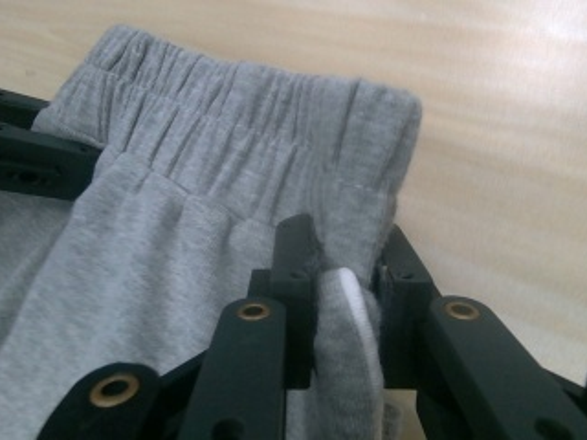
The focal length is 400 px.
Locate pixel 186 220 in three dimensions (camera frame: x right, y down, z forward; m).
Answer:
(-0.034, 0.000, 0.127)

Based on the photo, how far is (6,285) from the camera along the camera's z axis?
13.9 cm

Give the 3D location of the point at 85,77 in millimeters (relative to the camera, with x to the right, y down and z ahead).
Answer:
(-75, -51, 144)

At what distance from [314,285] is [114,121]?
0.108 meters

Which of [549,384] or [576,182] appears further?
[576,182]

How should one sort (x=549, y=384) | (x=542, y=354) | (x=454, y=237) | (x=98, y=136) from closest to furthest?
(x=549, y=384) → (x=542, y=354) → (x=454, y=237) → (x=98, y=136)

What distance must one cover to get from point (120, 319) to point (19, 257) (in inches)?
2.72

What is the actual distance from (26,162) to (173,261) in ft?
0.181

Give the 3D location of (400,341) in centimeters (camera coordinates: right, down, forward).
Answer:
(2.1, 2.4, 7.8)

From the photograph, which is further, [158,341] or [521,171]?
[521,171]

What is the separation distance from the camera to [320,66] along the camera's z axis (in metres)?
0.173

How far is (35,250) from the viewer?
144 mm

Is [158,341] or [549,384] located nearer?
[549,384]

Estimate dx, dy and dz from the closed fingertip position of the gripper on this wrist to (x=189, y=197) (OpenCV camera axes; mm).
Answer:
(-43, -16, 18)

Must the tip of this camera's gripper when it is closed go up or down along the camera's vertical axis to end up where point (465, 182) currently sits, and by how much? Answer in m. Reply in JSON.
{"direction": "up", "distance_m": 0.021}

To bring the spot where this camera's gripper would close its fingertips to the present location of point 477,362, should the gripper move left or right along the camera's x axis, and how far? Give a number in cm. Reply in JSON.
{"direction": "right", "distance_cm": 1.8}

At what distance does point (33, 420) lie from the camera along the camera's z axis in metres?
0.107

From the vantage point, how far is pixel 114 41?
145 millimetres

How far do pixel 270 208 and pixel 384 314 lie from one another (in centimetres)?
5.3

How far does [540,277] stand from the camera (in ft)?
0.366

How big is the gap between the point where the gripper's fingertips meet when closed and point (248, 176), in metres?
0.036

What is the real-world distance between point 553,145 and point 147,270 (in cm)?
13.4

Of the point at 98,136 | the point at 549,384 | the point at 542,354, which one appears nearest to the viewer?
the point at 549,384

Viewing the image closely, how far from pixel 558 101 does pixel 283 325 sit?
0.422 feet

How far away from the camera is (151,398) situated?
56 millimetres

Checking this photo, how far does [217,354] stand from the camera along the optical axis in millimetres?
60

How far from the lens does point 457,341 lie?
0.064 metres
